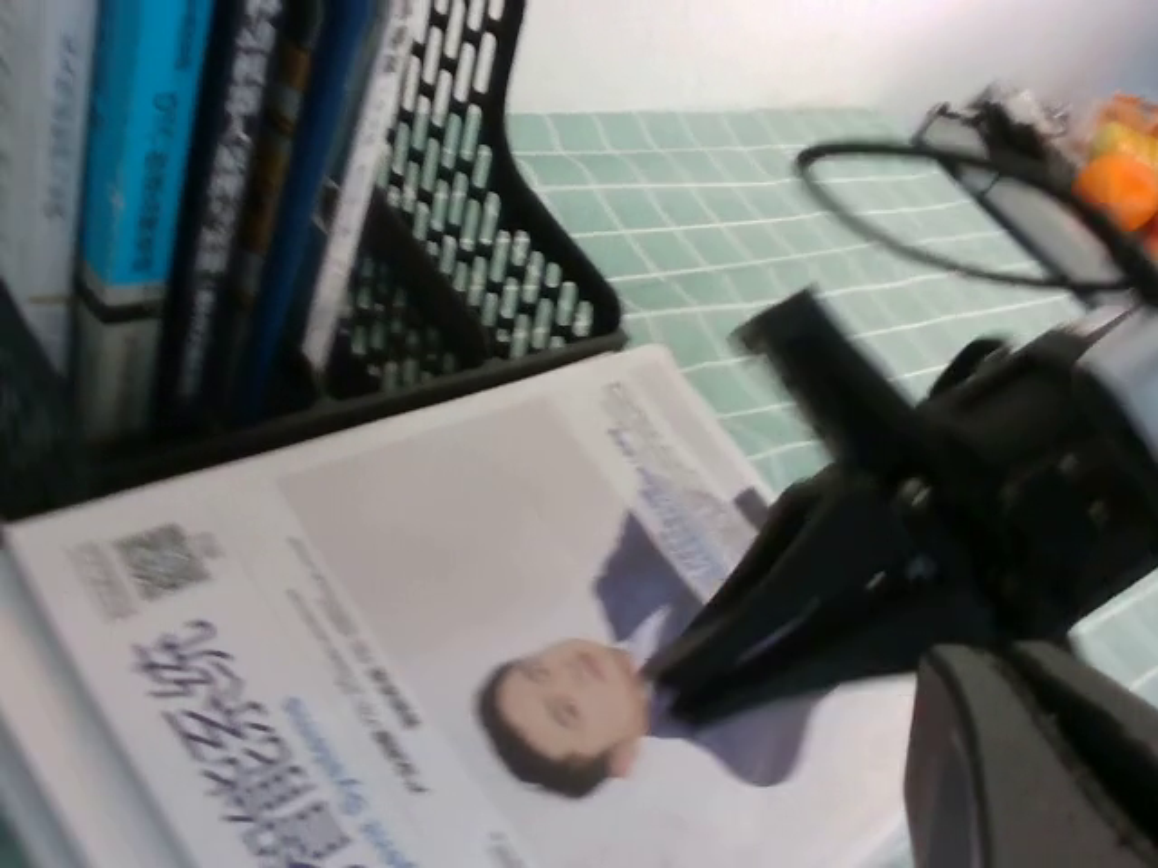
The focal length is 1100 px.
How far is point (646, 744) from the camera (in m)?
0.367
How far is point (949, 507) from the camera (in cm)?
29.1
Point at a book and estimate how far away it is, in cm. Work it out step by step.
Location: (151, 44)
Opposite edges: (81, 213), (176, 222)
Span in pixels = sqrt((176 - 81)**2 + (222 - 213)**2) = 95 px
True span ~ 2.6 cm
Distance from the camera = focal length * true span / span in pixels = 1100 * 2.6 / 95 = 30.1 cm
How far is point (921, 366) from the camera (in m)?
0.761
